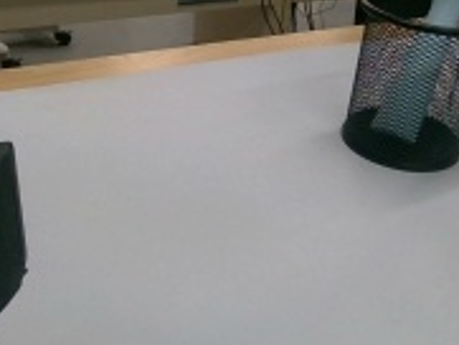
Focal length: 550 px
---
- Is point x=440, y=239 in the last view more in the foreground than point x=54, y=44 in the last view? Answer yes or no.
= yes
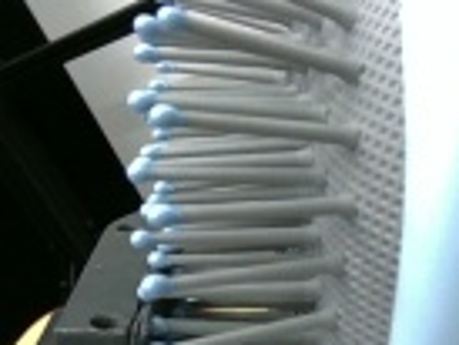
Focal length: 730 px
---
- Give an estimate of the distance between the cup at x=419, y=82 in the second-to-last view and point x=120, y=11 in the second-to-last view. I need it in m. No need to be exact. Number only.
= 1.33
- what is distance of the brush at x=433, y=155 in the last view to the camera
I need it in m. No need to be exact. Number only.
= 0.07
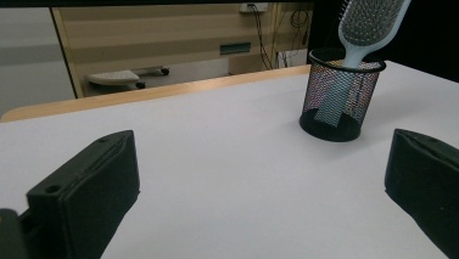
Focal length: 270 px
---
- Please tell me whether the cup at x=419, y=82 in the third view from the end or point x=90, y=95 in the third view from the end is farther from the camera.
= point x=90, y=95 in the third view from the end
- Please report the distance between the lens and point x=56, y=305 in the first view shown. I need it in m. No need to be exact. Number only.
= 0.24
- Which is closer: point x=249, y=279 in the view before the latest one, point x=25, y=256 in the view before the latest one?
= point x=249, y=279 in the view before the latest one
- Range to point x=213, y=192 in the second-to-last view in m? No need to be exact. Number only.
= 0.08
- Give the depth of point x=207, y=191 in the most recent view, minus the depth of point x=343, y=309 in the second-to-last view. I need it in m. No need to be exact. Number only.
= 0.18
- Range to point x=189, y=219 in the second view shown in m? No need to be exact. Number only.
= 0.08
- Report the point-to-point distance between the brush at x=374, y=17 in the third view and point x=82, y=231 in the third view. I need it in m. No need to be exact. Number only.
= 0.36
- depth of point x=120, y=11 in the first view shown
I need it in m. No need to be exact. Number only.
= 1.52
